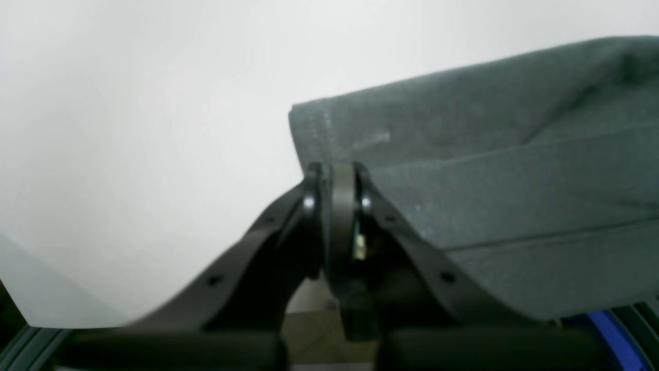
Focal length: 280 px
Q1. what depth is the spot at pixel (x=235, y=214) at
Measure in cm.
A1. about 17.0 cm

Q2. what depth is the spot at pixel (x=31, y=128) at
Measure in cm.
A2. about 16.3 cm

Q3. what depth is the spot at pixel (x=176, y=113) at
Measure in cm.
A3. about 14.6 cm

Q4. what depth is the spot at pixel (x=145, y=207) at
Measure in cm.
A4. about 17.6 cm

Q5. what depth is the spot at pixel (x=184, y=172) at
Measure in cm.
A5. about 16.1 cm

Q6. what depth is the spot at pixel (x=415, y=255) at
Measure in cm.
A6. about 7.1 cm

